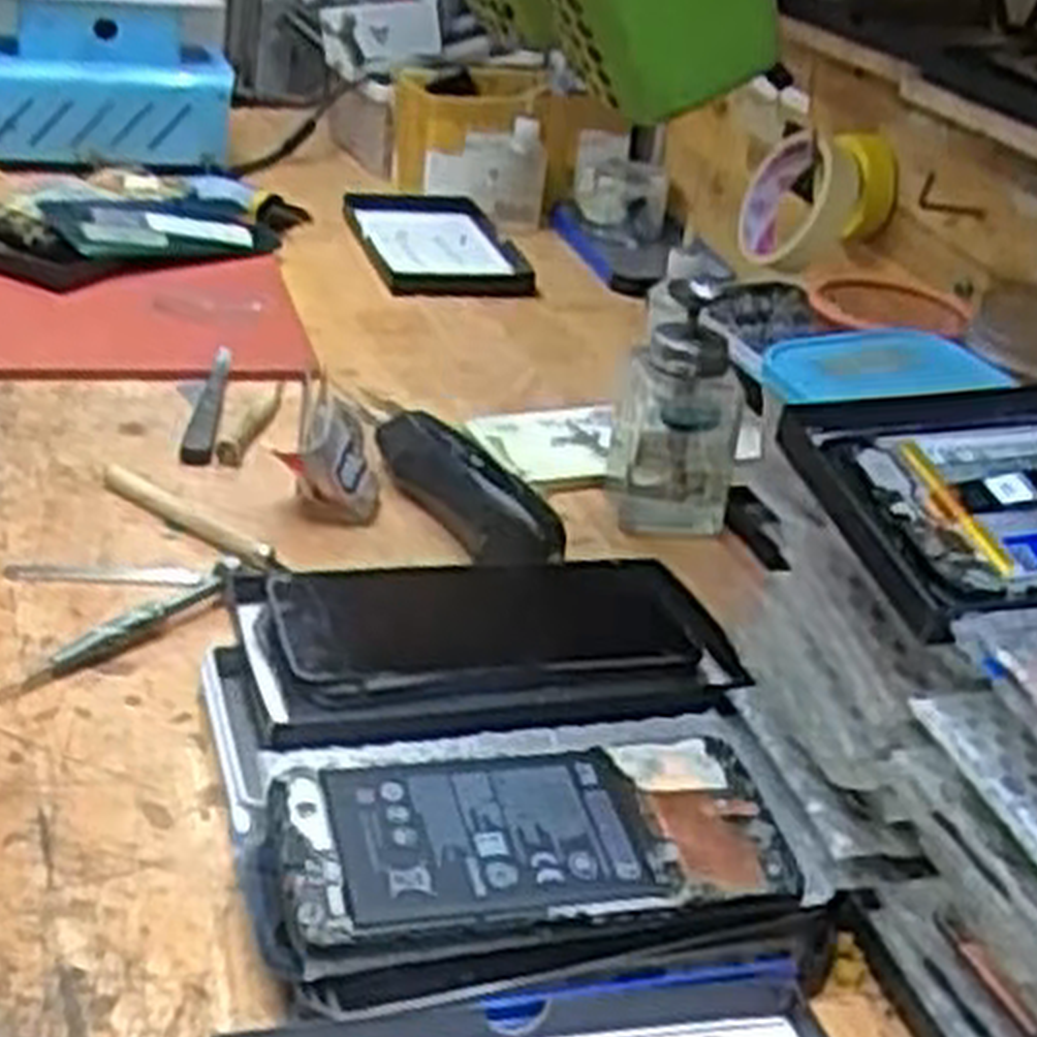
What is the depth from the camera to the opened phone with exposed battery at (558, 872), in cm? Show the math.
Edge pixels: (246, 886), (769, 808)
Real span parallel to the image plane ≈ 17.2 cm
Span in the image = √((769 − 246)² + (886 − 808)²) = 529 px
Focal length ≈ 1540 px
Distance = focal length × real span ÷ span in the image = 1540 × 17.2 ÷ 529 = 50.1 cm
